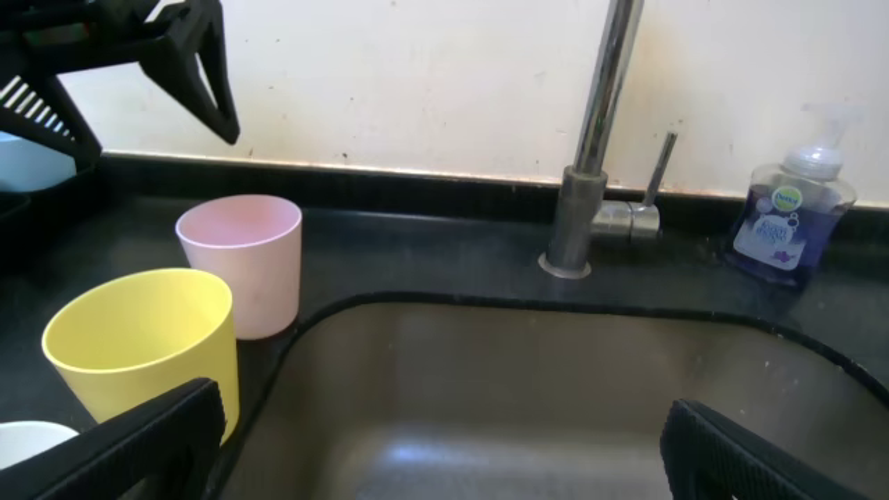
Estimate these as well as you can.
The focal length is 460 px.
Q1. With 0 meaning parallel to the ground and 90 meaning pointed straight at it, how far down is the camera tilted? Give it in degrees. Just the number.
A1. 32

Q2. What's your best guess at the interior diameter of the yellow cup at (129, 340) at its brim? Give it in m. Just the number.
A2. 0.07

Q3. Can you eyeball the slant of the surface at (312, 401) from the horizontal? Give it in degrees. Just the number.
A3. 86

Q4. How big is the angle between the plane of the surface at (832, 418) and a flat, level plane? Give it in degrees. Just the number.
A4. 69

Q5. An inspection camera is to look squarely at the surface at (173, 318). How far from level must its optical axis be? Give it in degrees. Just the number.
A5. 16

